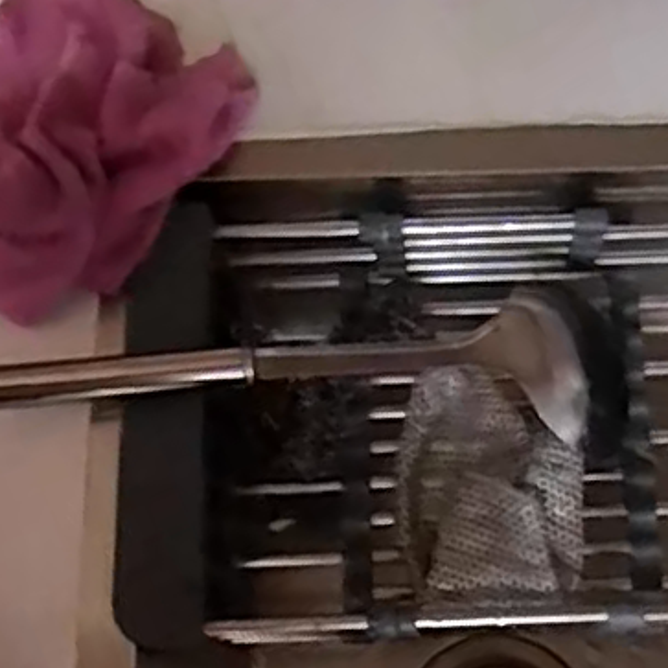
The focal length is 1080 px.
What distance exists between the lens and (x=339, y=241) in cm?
52.5

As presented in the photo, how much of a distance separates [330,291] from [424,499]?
0.122m

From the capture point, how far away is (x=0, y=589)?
0.464 meters

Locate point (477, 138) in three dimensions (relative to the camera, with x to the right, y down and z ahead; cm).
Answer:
(6.8, -9.1, 51.1)

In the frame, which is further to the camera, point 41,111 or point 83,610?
point 41,111

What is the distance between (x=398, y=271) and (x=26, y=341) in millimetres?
183

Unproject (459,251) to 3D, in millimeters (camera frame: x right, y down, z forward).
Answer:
(62, -41, 535)

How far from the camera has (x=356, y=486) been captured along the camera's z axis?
0.541 meters

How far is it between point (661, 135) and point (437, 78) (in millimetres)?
114

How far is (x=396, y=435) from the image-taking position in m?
0.544

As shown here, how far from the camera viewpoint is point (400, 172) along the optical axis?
0.513 meters

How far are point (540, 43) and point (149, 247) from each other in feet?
0.703

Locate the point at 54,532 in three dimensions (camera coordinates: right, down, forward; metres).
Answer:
(-0.117, 0.084, 0.468)

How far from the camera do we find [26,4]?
0.554 meters

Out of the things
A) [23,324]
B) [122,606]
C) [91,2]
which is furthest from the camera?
[91,2]

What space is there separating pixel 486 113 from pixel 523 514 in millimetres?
198

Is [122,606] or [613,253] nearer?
[122,606]

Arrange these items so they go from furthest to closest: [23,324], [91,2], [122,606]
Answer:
[91,2]
[23,324]
[122,606]

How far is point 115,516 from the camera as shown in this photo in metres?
0.466

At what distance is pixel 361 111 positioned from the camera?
0.538 metres

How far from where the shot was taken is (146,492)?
0.466 metres

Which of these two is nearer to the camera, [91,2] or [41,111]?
[41,111]

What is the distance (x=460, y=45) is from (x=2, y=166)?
220mm
